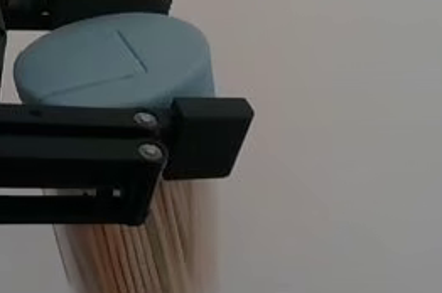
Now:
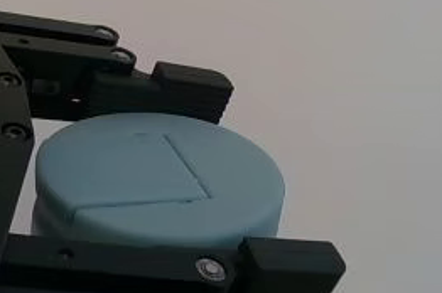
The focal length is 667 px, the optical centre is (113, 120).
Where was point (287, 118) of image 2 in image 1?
[307, 100]
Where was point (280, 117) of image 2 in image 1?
[300, 99]
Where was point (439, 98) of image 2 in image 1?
out of view
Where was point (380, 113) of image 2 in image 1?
[397, 90]
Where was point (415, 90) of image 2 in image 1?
[430, 64]
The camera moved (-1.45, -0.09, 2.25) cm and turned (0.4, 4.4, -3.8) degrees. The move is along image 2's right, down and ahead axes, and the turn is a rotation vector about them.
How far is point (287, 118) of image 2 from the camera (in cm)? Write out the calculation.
In image 1: (307, 100)
Lens distortion: small
With the camera's turn undone = (307, 100) rotated by (-0.4, -4.4, 3.8) degrees = (253, 116)
Shift in x = 253 - 287 = -34 px
Pixels from centre = 253 - 113 = 140 px
Depth = (focal length * move right - pixels from centre * move ahead) / shift = (667 * (-1.45) - 140 * 2.25) / (-34) = (-967.15 - 315) / (-34) = -1282.15 / (-34) = 37.7 cm
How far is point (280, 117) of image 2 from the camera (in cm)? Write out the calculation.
In image 1: (300, 99)
Lens distortion: small
With the camera's turn undone = (300, 99) rotated by (-0.4, -4.4, 3.8) degrees = (247, 115)
Shift in x = 247 - 280 = -33 px
Pixels from centre = 247 - 113 = 134 px
Depth = (focal length * move right - pixels from centre * move ahead) / shift = (667 * (-1.45) - 134 * 2.25) / (-33) = (-967.15 - 301.5) / (-33) = -1268.65 / (-33) = 38.4 cm
